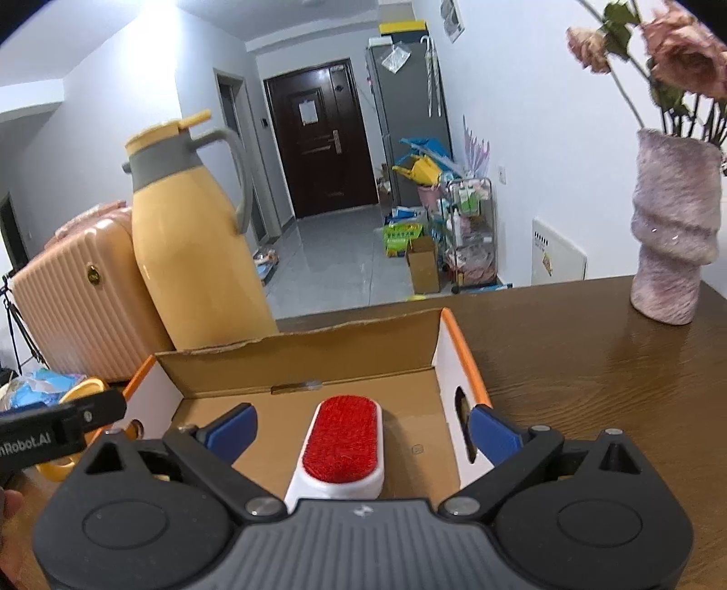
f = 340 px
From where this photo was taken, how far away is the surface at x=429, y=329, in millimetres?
316mm

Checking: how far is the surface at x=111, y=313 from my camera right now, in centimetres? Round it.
34cm

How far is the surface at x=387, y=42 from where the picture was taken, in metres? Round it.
1.97m

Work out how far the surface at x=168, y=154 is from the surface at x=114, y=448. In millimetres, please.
336mm

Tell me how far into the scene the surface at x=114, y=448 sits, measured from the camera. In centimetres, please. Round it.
7cm

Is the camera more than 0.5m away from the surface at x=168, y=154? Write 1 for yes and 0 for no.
0

